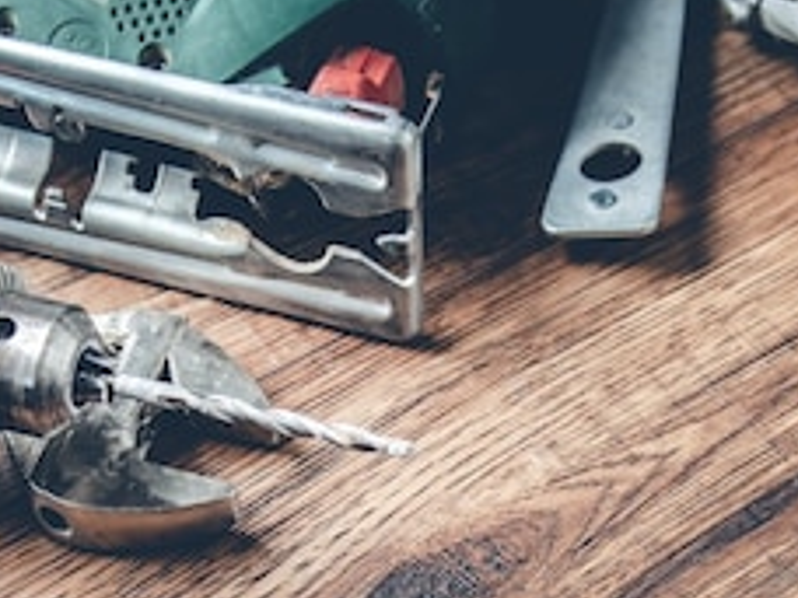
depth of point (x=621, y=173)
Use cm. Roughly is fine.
Relative to the camera, point (x=621, y=173) sits at a depth of 81 centimeters.
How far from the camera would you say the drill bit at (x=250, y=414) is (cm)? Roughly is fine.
The drill bit at (x=250, y=414) lies at roughly 76 centimeters from the camera.
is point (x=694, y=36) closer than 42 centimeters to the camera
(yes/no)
No
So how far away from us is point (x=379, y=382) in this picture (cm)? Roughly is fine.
In camera coordinates, point (x=379, y=382) has a depth of 78 centimeters.
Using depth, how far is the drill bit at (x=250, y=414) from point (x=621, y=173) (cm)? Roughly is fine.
The distance of the drill bit at (x=250, y=414) from point (x=621, y=173) is about 12 centimeters.
